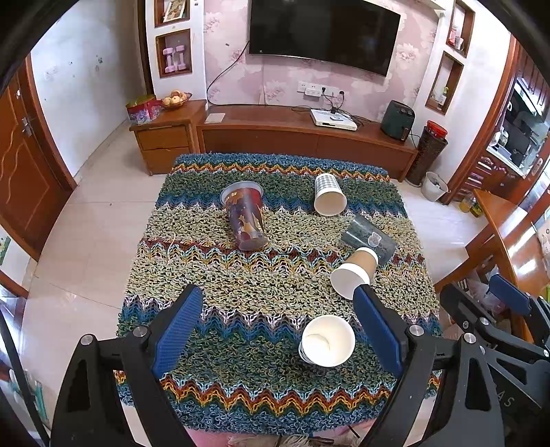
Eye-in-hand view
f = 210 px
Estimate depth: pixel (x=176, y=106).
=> about 1.318 m
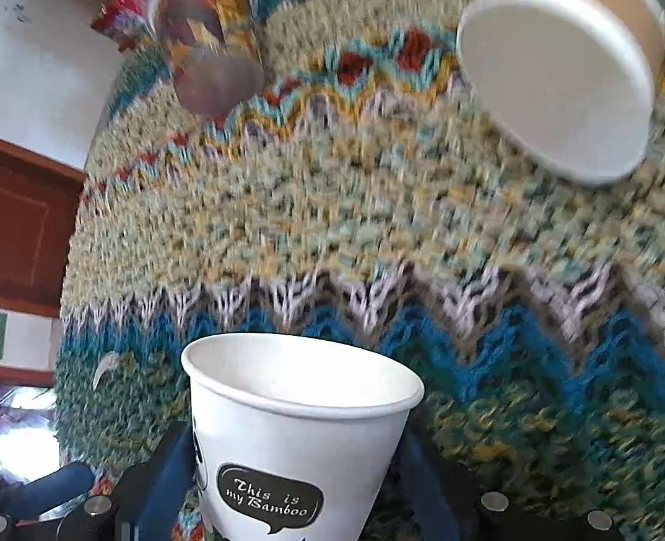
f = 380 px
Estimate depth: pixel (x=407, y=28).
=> about 0.196 m
